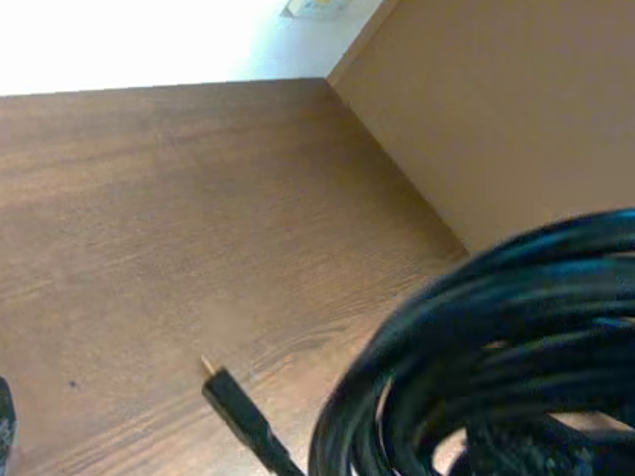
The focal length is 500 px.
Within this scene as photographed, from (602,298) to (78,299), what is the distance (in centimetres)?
45.0

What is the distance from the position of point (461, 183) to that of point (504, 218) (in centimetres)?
9.1

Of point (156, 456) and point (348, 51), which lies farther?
point (348, 51)

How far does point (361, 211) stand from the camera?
0.791 metres

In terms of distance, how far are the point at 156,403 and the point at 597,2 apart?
76.3 cm

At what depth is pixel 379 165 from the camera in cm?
91.0

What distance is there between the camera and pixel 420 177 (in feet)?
3.064

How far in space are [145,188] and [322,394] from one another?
310 mm

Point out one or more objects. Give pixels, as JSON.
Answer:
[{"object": "gold-tipped plug", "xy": [223, 397]}]

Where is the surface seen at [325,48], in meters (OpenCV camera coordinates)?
(0.013, -0.342, 0.898)

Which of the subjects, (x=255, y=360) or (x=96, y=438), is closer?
(x=96, y=438)

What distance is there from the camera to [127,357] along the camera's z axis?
0.438 metres

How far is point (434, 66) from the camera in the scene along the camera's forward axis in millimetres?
875

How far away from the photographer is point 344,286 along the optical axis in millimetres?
669

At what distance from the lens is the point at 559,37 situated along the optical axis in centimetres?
76.0

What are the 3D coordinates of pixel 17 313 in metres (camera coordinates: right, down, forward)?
(-0.261, 0.066, 0.401)

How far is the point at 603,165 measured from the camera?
0.768m

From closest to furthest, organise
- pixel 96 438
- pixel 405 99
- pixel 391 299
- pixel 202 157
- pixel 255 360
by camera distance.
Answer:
1. pixel 96 438
2. pixel 255 360
3. pixel 202 157
4. pixel 391 299
5. pixel 405 99
